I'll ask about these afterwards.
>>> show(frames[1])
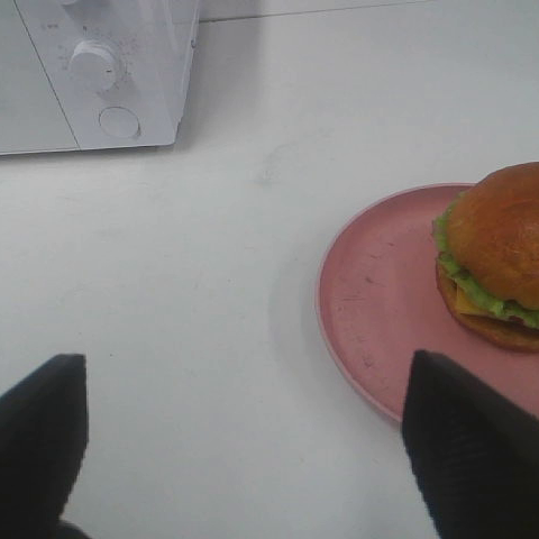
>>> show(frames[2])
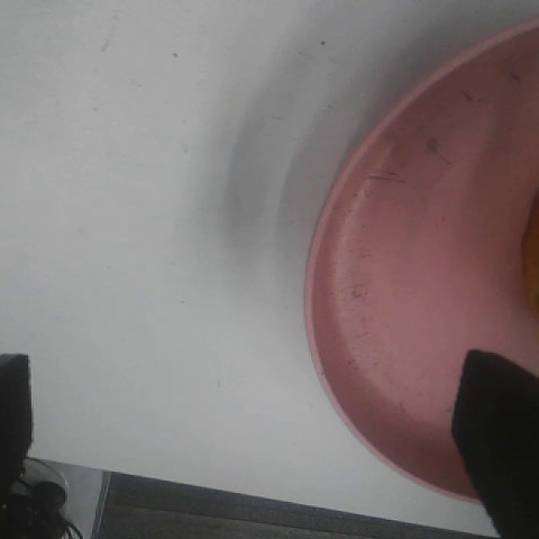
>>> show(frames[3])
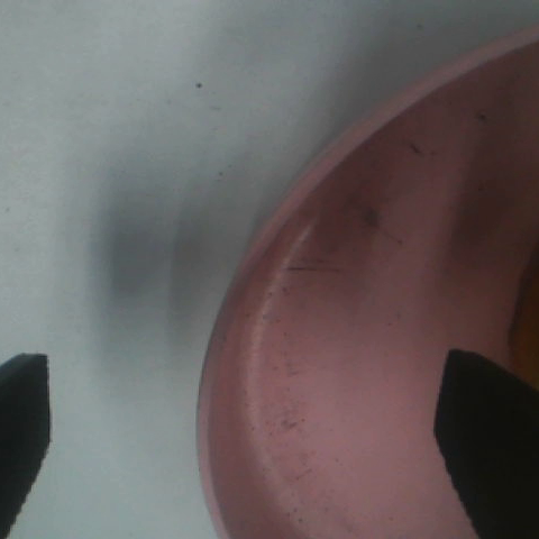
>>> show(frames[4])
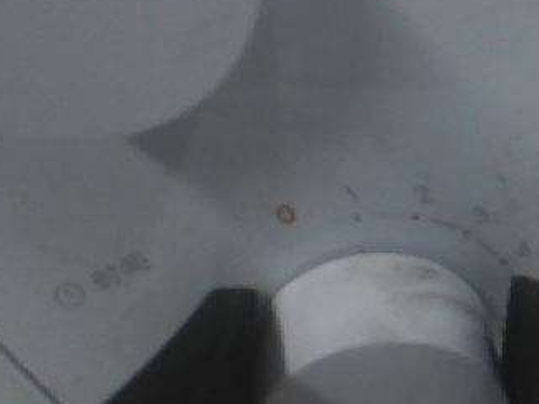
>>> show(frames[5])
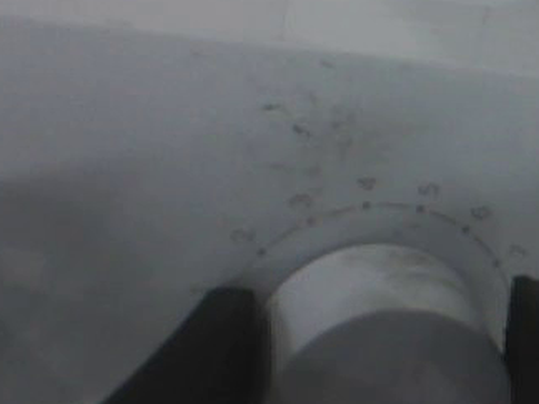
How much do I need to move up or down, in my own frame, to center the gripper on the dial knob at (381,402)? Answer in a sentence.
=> Measured in the wrist cam image, the dial knob at (381,402)'s vertical distance from the end effector's aim line is 0.2 cm down.
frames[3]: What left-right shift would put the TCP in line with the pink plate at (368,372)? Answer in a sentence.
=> Measured left/right from the fingertips, the pink plate at (368,372) sits 3.7 cm to the right.
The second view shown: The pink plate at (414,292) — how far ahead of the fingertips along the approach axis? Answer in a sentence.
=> Along where the gripper points, the separation between its tips and the pink plate at (414,292) is 11.9 cm.
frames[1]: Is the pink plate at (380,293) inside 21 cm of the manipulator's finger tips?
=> no
